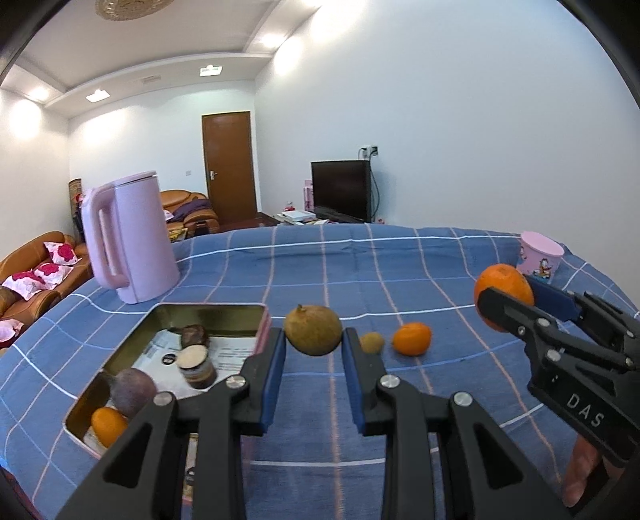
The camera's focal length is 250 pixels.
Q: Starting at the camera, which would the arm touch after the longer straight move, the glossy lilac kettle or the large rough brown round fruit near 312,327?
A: The glossy lilac kettle.
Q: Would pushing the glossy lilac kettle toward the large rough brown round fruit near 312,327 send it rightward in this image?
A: Yes.
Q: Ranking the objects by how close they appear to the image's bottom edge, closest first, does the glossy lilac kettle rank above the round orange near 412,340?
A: No.
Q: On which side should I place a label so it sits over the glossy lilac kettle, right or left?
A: Left.
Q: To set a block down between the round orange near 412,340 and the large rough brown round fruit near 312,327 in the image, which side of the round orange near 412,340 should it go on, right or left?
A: Left.
